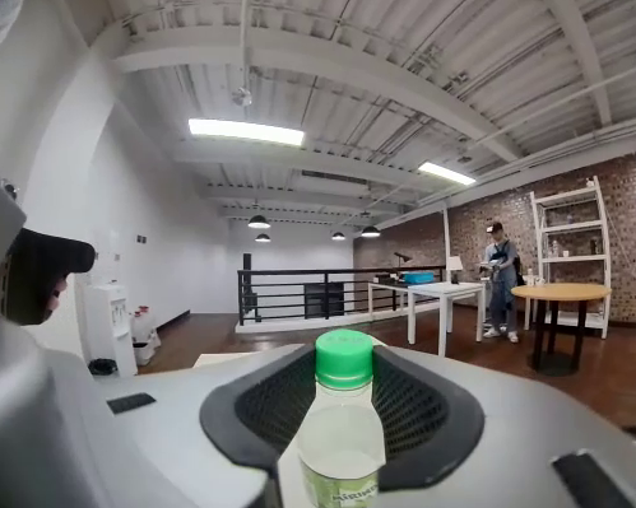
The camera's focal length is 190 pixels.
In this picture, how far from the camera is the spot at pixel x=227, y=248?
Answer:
598 cm
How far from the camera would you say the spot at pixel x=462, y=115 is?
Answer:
157 cm
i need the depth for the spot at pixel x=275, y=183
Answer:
458 cm
